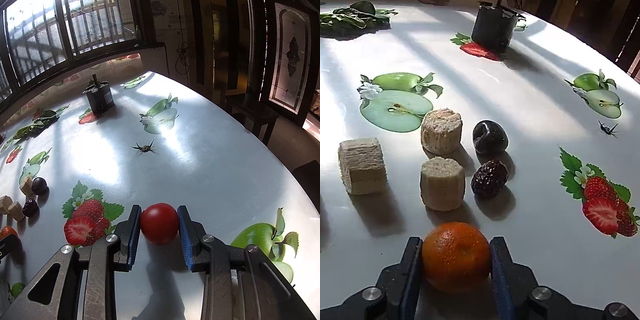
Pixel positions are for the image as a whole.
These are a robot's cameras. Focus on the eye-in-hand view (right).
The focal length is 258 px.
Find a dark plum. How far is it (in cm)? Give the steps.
Location: (490, 136)
Edges: (472, 143), (505, 133)
Apparent size = √((505 − 472)² + (143 − 133)²) = 34 px
True size ≈ 2.4 cm
Distance from the camera = focal length × true size ÷ apparent size = 258 × 2.4 ÷ 34 = 18.2 cm
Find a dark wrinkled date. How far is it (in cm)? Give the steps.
Location: (490, 178)
Edges: (474, 195), (504, 164)
Apparent size = √((504 − 474)² + (195 − 164)²) = 43 px
True size ≈ 2.6 cm
Distance from the camera = focal length × true size ÷ apparent size = 258 × 2.6 ÷ 43 = 15.6 cm
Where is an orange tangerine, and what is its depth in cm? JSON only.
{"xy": [456, 256], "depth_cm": 10.2}
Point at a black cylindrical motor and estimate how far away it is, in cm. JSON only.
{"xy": [495, 26], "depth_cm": 30.5}
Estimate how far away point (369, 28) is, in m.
0.305
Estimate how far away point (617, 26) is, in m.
1.088
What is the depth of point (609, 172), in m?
0.208
